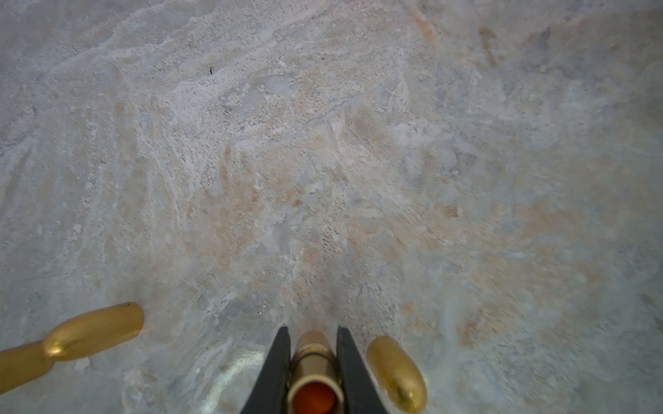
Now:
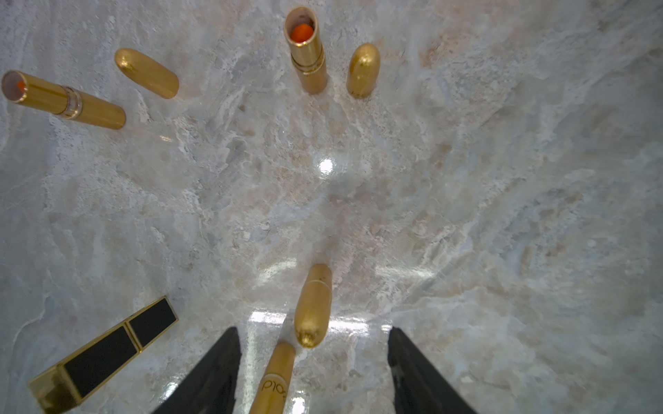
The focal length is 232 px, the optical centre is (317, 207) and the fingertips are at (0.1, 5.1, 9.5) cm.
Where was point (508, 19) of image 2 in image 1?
[555, 301]
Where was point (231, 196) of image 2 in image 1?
out of view
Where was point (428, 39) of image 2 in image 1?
[466, 311]
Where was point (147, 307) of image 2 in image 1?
out of view
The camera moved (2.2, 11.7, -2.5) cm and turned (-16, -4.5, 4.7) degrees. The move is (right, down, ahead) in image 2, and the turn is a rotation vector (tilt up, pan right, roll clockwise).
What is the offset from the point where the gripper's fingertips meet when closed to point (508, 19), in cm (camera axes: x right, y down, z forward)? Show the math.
Same point in image 1: (555, 301)
Lens distortion: small, but non-square pixels can throw off triangulation
Estimated depth ~ 15.2 cm
Right of the camera ~ 12.6 cm
Down from the camera ~ -11.5 cm
From the fingertips = (right, down, depth) - fingertips = (12.6, -11.5, 15.2) - (0.1, 5.1, 9.5) = (12.5, -16.6, 5.7) cm
Between the fingers? no
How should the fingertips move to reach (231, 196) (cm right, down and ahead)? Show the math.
Same point in image 1: out of view, so can't triangulate
Estimated depth ~ 18.0 cm
Right of the camera = (x - centre x) * depth / focal length = (231 - 317) * 18.0 / 232 = -6.7 cm
Down from the camera = (y - centre y) * depth / focal length = (196 - 207) * 18.0 / 232 = -0.9 cm
From the fingertips = (right, down, depth) - fingertips = (-6.7, -0.9, 18.0) - (0.1, 5.1, 9.5) = (-6.8, -6.0, 8.5) cm
Between the fingers? no
